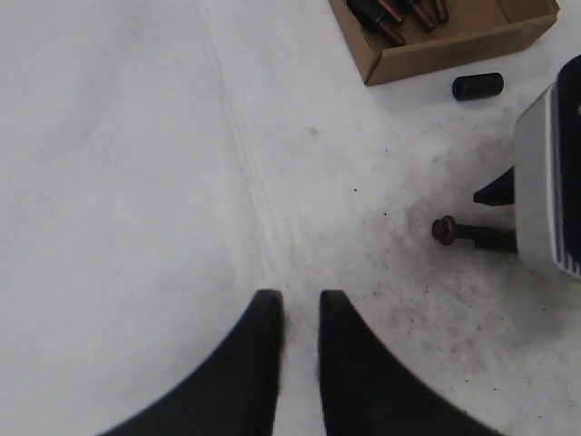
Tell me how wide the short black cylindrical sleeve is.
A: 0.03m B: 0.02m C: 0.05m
B

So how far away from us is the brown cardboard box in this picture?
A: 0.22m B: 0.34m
B

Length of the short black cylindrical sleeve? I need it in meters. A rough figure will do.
0.04m

